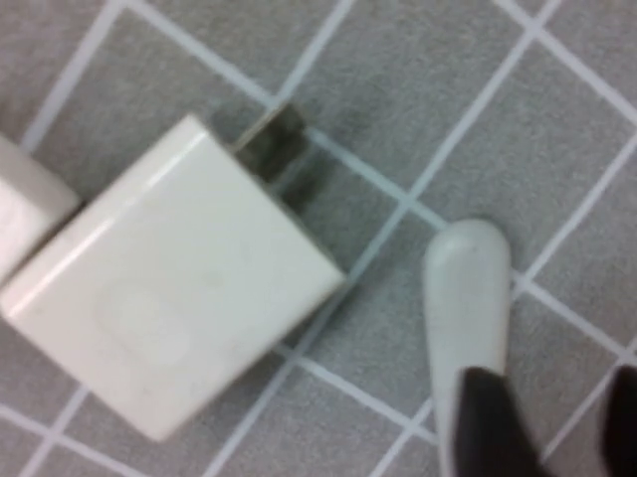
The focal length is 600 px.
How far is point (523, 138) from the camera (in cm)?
15.1
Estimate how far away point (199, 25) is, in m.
0.13
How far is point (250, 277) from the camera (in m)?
0.12
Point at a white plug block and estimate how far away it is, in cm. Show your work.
Pixel: (170, 318)
Edges: (74, 378), (268, 194)
Apparent size = sqrt((268 - 74)**2 + (378 - 194)**2) = 267 px
Actual size ~ 5.2 cm
Distance from the camera = focal length * actual size / apparent size = 600 * 5.2 / 267 = 11.7 cm
